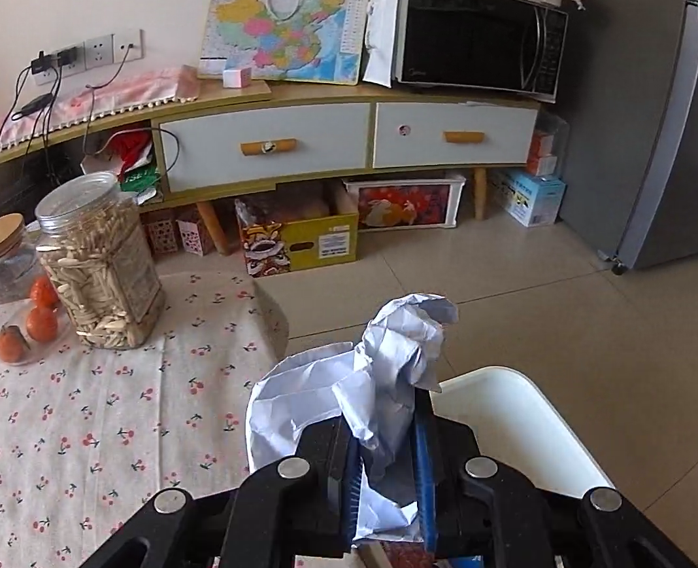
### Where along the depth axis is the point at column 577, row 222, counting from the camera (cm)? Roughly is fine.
~112 cm

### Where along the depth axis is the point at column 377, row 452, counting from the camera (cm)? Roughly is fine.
~9 cm

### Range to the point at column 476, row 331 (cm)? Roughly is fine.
~83 cm

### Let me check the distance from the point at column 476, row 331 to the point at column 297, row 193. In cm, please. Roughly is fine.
~61 cm

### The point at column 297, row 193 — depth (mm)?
~1105 mm

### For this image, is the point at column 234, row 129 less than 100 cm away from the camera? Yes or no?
yes

